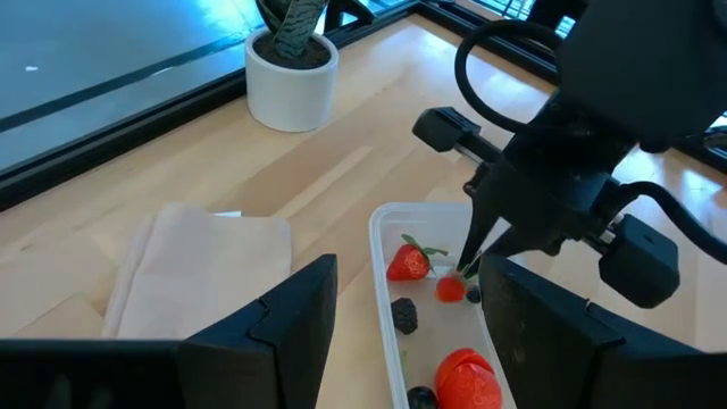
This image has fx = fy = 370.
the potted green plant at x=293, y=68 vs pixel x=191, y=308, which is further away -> potted green plant at x=293, y=68
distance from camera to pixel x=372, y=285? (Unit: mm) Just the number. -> 314
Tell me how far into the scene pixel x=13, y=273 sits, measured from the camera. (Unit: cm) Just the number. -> 25.8
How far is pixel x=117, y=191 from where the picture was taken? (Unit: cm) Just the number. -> 31.7
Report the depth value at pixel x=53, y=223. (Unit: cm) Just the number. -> 28.7
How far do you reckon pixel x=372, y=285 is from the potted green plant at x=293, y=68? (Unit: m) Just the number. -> 0.230
